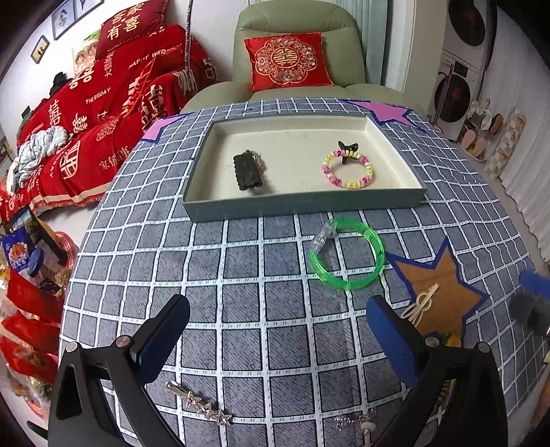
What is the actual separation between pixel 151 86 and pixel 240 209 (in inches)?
35.83

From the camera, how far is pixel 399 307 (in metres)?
0.171

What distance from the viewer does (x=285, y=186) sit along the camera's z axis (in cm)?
26.3

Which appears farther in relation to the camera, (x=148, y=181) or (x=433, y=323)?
(x=148, y=181)

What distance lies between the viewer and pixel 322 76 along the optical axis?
829mm

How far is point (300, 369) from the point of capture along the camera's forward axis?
5.83 inches

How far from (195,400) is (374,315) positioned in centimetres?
16.0

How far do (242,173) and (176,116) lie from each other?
0.396 metres

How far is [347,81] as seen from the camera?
3.039ft

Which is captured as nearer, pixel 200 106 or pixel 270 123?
pixel 270 123

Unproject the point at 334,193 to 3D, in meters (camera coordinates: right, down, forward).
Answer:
(0.060, -0.044, 0.214)

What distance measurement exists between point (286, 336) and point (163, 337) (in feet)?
0.378

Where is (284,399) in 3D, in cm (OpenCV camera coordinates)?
(0.6, 13.2, 13.3)

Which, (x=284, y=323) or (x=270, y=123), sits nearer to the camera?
(x=284, y=323)

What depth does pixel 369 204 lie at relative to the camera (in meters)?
0.230

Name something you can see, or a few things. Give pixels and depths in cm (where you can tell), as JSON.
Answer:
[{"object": "small black clip", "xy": [347, 148], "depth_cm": 28.1}, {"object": "grey-sided tray", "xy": [302, 203], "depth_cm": 22.4}, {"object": "green bangle", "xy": [347, 254]}, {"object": "red cushion", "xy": [288, 62], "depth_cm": 78.9}, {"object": "pale hair clip", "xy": [421, 302], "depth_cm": 16.8}, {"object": "dark hair comb", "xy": [247, 170], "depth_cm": 26.1}]

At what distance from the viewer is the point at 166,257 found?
21.1cm

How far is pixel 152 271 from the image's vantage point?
0.667 feet
